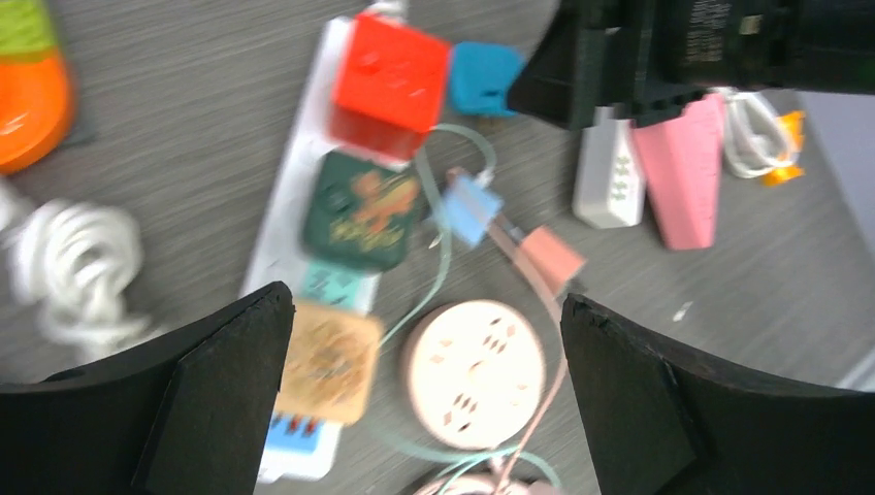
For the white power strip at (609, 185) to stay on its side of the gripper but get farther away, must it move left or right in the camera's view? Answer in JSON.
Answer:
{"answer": "right"}
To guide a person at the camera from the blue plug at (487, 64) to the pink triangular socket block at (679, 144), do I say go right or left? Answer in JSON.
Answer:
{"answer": "right"}
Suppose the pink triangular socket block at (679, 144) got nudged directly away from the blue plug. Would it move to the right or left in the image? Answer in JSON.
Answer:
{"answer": "right"}
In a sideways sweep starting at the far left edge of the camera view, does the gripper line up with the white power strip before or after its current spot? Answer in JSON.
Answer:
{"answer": "after"}
